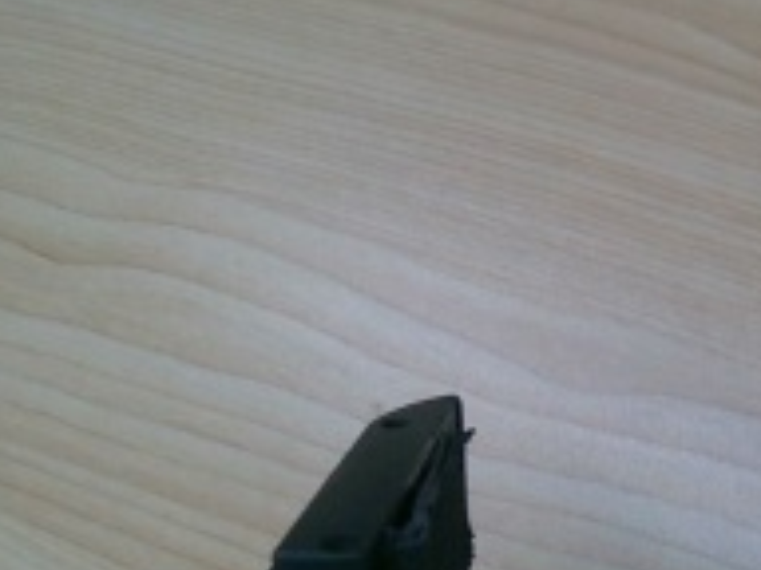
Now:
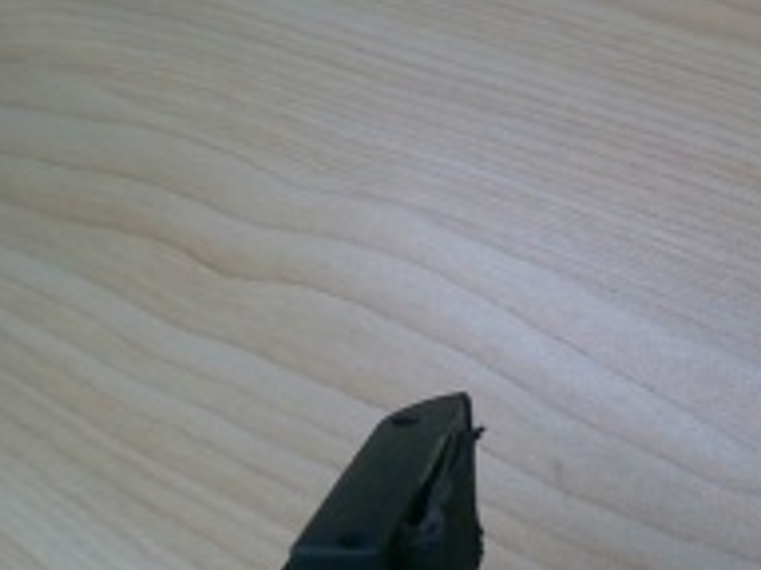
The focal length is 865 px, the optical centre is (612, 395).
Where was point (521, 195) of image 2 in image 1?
[344, 179]
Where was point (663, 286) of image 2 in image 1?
[474, 250]
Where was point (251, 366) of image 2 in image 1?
[85, 341]
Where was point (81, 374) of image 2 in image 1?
out of view
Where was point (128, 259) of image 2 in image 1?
out of view
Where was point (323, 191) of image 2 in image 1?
[155, 184]
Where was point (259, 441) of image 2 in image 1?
[94, 407]
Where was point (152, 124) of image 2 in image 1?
out of view
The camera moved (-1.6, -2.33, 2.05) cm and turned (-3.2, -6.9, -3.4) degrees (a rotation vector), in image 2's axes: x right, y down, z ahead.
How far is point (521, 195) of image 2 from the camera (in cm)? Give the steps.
In image 1: (344, 179)
Lens distortion: small
Without the rotation = (344, 179) rotated by (3.2, 6.9, 3.4) degrees = (466, 121)
Parallax in y = 121 − 195 = -74 px
Pixels from centre = 121 − 395 = -274 px
Depth = (focal length × move down − pixels from centre × move ahead) / parallax = (865 × (-2.33) − (-274) × 2.05) / (-74) = (-2015.45 − (-561.7)) / (-74) = -1453.75 / (-74) = 19.6 cm
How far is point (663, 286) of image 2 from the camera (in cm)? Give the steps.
In image 1: (474, 250)
Lens distortion: small
Without the rotation = (474, 250) rotated by (3.2, 6.9, 3.4) degrees = (589, 197)
Parallax in y = 197 − 286 = -89 px
Pixels from centre = 197 − 395 = -198 px
Depth = (focal length × move down − pixels from centre × move ahead) / parallax = (865 × (-2.33) − (-198) × 2.05) / (-89) = (-2015.45 − (-405.9)) / (-89) = -1609.55 / (-89) = 18.1 cm
